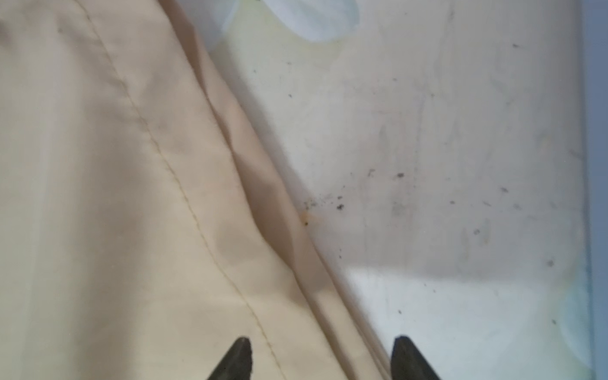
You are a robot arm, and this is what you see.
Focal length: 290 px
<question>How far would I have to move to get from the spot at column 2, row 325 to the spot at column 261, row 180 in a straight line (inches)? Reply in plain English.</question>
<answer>From the spot at column 2, row 325 to the spot at column 261, row 180 it is 4.7in.</answer>
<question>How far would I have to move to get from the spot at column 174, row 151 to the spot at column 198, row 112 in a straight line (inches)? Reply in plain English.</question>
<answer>From the spot at column 174, row 151 to the spot at column 198, row 112 it is 0.7in.</answer>
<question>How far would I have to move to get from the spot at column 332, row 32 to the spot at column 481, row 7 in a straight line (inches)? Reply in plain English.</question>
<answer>From the spot at column 332, row 32 to the spot at column 481, row 7 it is 2.3in.</answer>
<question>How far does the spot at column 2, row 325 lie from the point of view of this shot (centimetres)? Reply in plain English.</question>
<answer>From where the picture was taken, the spot at column 2, row 325 is about 12.7cm away.</answer>
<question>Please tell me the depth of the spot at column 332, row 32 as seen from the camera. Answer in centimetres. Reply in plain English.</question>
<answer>From the viewpoint of this photo, the spot at column 332, row 32 is 11.7cm away.</answer>
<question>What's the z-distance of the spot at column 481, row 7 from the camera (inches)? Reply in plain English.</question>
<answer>Along the camera's viewing axis, the spot at column 481, row 7 is 4.3in out.</answer>
